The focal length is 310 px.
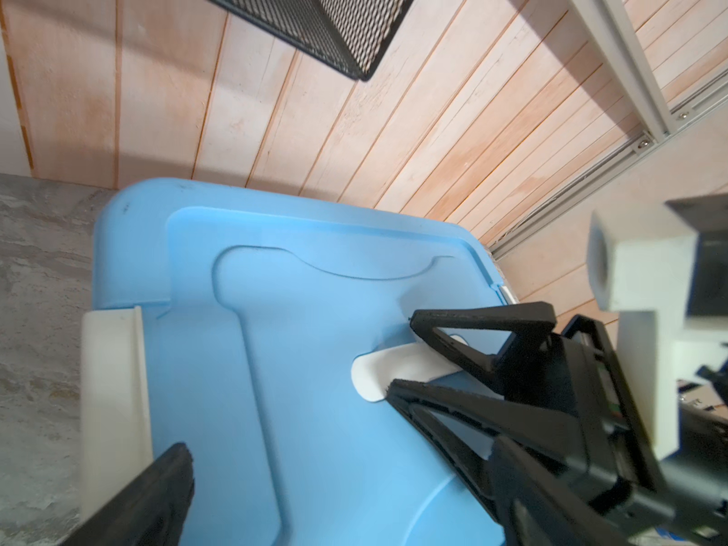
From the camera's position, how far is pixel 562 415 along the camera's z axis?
131 mm

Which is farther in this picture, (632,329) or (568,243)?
(568,243)

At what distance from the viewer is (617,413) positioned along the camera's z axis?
137mm

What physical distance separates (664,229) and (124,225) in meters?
0.203

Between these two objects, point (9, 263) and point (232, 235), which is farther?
point (9, 263)

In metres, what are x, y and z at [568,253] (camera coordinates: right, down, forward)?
(0.482, -0.041, 0.774)

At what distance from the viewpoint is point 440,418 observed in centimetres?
17.1

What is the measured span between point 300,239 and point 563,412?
160 millimetres

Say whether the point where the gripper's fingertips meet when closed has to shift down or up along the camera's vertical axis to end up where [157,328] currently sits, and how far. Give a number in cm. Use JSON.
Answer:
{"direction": "up", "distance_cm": 3.2}

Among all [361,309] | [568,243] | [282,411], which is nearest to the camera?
[282,411]

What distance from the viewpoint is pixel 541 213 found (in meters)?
0.793

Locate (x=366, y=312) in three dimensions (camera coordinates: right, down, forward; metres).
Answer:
(0.000, 0.024, 0.193)

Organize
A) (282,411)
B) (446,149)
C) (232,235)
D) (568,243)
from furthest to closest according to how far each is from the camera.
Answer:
1. (568,243)
2. (446,149)
3. (232,235)
4. (282,411)

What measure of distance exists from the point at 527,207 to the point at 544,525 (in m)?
0.808

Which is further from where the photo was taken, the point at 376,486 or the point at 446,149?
the point at 446,149

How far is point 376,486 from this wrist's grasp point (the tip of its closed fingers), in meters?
0.060

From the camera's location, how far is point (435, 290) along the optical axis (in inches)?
10.02

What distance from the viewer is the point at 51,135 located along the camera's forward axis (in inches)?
10.16

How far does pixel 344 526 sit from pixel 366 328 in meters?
0.092

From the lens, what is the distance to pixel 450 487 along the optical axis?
0.532 feet

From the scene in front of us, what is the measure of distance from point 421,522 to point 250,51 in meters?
0.355

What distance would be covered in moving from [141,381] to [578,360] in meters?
0.192

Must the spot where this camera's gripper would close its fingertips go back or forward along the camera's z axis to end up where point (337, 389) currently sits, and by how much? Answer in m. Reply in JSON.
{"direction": "forward", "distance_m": 0.060}

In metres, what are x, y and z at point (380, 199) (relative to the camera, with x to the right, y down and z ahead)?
(0.024, -0.115, 0.529)

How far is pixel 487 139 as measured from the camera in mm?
517

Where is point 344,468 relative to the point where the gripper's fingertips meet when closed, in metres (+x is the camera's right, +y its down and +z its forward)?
(-0.001, 0.028, 0.041)

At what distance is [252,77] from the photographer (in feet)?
0.975
